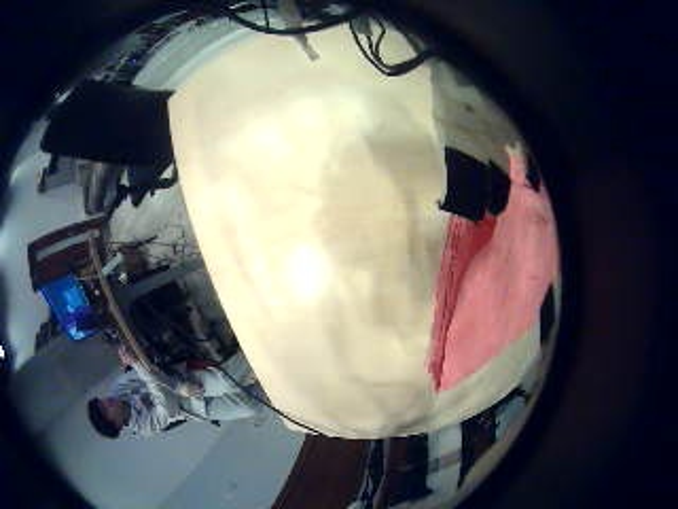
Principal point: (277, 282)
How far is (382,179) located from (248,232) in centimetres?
13.6

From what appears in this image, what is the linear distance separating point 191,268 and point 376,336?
1.083m

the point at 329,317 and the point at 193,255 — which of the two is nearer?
the point at 329,317

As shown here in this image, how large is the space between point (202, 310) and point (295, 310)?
1.630 metres

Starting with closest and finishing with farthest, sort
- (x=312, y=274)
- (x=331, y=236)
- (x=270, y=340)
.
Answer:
(x=331, y=236)
(x=312, y=274)
(x=270, y=340)

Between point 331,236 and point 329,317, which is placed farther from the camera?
point 329,317

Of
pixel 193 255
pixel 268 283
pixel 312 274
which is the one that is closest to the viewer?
pixel 312 274

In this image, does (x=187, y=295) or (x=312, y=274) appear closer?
(x=312, y=274)

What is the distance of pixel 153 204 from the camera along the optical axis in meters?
1.350

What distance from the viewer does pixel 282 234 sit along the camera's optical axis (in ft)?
0.493

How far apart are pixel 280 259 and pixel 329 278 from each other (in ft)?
0.172

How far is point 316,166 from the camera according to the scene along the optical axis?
0.375 ft

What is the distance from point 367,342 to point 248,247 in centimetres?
16.9

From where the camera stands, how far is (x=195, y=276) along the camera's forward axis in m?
1.408

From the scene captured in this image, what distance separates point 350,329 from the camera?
15.7 centimetres

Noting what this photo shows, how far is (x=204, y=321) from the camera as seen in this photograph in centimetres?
161.9

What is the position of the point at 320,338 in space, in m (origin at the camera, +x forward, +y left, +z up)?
(0.176, -0.052, -0.066)

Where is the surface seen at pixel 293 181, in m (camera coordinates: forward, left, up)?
(0.127, -0.015, 0.091)

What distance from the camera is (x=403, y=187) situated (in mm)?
92

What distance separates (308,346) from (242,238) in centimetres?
15.3

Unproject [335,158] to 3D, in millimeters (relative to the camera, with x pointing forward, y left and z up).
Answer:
(105, -49, 104)

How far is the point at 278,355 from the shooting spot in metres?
0.217

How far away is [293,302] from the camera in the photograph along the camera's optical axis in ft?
0.569
